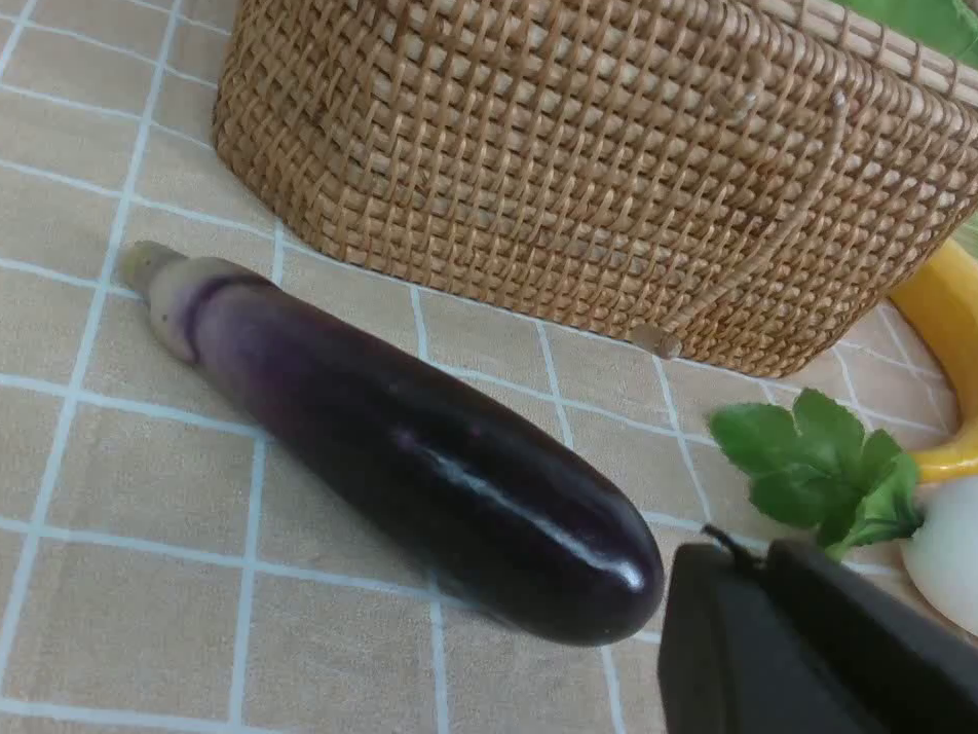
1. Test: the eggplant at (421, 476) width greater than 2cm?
yep
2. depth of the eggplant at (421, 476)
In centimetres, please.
roughly 20.7cm
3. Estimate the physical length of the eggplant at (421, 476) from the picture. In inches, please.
roughly 6.7in
